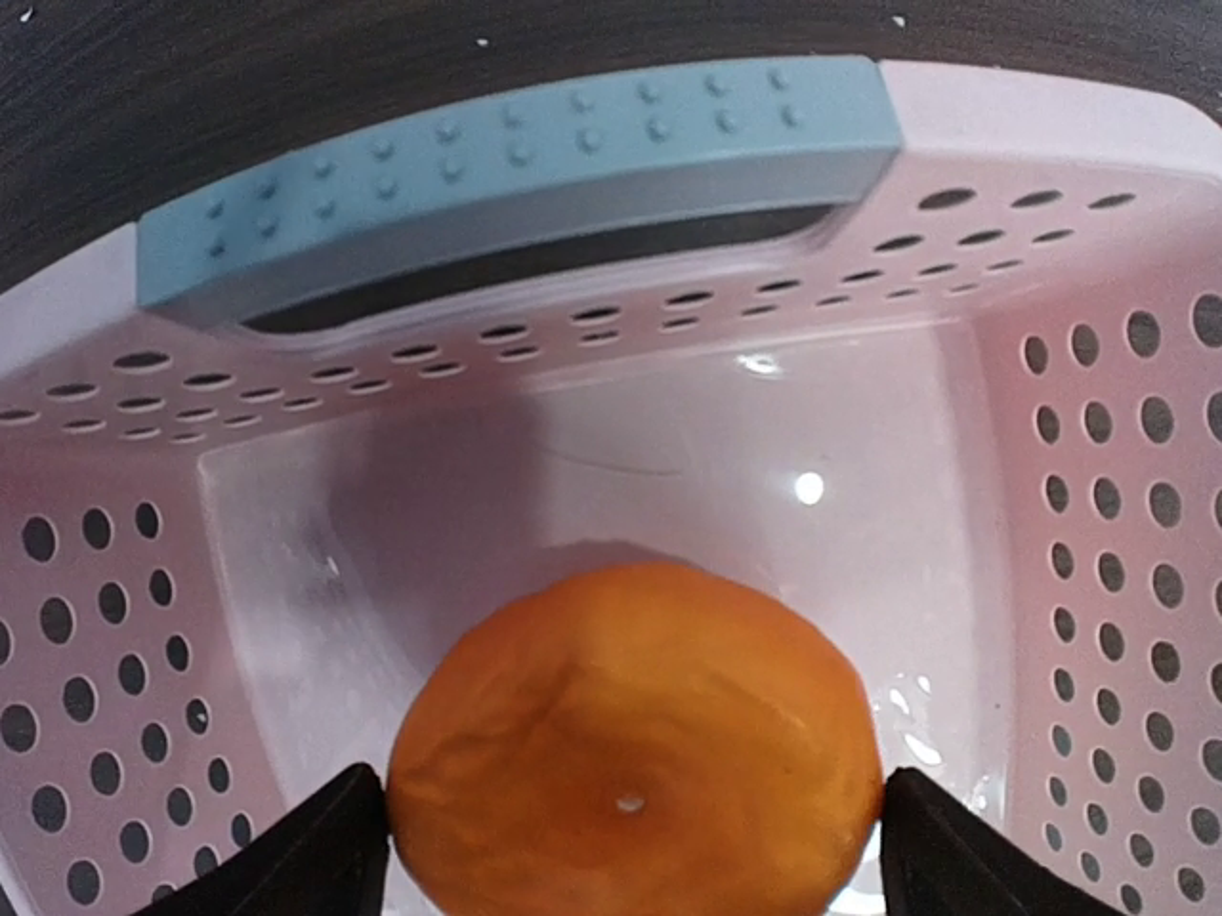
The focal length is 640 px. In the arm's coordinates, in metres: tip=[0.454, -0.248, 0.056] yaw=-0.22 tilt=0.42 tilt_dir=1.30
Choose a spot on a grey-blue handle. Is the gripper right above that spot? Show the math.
Grey-blue handle: pixel (516, 163)
Where the gripper would land: (634, 810)
Gap right in the image ≈ -0.012 m
Gap up in the image ≈ 0.082 m
Image right, in the arm's axes = (cos(yaw), sin(yaw)) = (cos(-0.22), sin(-0.22)) = (0.976, -0.218)
Image up, in the arm's axes = (-sin(yaw), cos(yaw)) = (0.218, 0.976)
Move = gap right × image right + gap up × image up = -0.012 × (0.976, -0.218) + 0.082 × (0.218, 0.976) = (0.006, 0.083) m
New position = tip + move = (0.454, -0.248) + (0.006, 0.083) = (0.460, -0.165) m
Length of the move = √(0.006² + 0.083²) = 0.083 m
Lined up (within 0.02 m)? 0.083 ≥ 0.02, so no
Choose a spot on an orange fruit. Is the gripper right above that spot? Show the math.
Orange fruit: pixel (636, 754)
Where the gripper would land: (634, 810)
Gap right in the image ≈ 0.000 m
Gap up in the image ≈ 0.015 m
Image right, in the arm's axes = (cos(yaw), sin(yaw)) = (cos(-0.22), sin(-0.22)) = (0.976, -0.218)
Image up, in the arm's axes = (-sin(yaw), cos(yaw)) = (0.218, 0.976)
Move = gap right × image right + gap up × image up = 0.000 × (0.976, -0.218) + 0.015 × (0.218, 0.976) = (0.003, 0.015) m
New position = tip + move = (0.454, -0.248) + (0.003, 0.015) = (0.457, -0.233) m
Length of the move = √(0.003² + 0.015²) = 0.015 m
Lined up (within 0.02 m)? 0.015 < 0.02, so yes
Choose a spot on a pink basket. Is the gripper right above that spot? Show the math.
Pink basket: pixel (1070, 478)
Where the gripper would land: (634, 810)
Gap right in the image ≈ 0.089 m
Gap up in the image ≈ 0.054 m
Image right, in the arm's axes = (cos(yaw), sin(yaw)) = (cos(-0.22), sin(-0.22)) = (0.976, -0.218)
Image up, in the arm's axes = (-sin(yaw), cos(yaw)) = (0.218, 0.976)
Move = gap right × image right + gap up × image up = 0.089 × (0.976, -0.218) + 0.054 × (0.218, 0.976) = (0.099, 0.033) m
New position = tip + move = (0.454, -0.248) + (0.099, 0.033) = (0.553, -0.215) m
Length of the move = √(0.099² + 0.033²) = 0.104 m
Lined up (within 0.02 m)? 0.104 ≥ 0.02, so no
